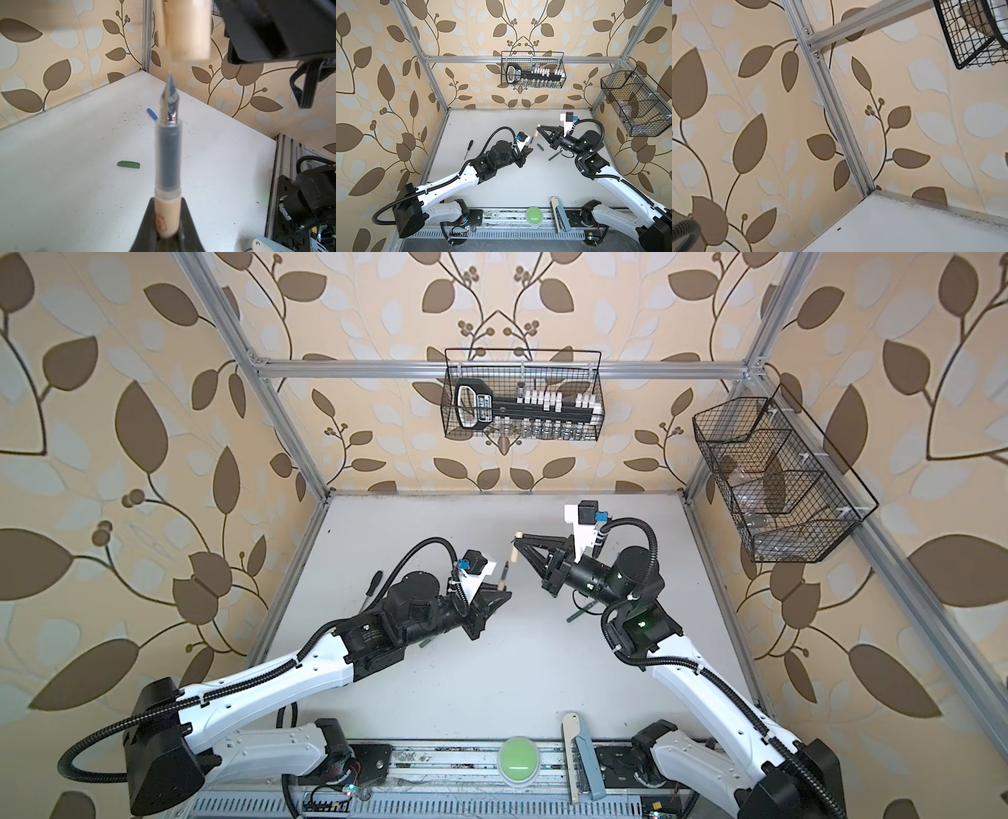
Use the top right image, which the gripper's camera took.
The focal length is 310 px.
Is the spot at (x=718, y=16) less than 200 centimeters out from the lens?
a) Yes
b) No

a) Yes

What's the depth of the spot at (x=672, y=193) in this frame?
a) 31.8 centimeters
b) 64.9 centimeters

b) 64.9 centimeters

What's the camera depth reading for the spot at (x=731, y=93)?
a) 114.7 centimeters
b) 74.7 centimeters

b) 74.7 centimeters

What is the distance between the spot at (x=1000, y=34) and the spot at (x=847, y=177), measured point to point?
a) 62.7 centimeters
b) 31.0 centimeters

a) 62.7 centimeters

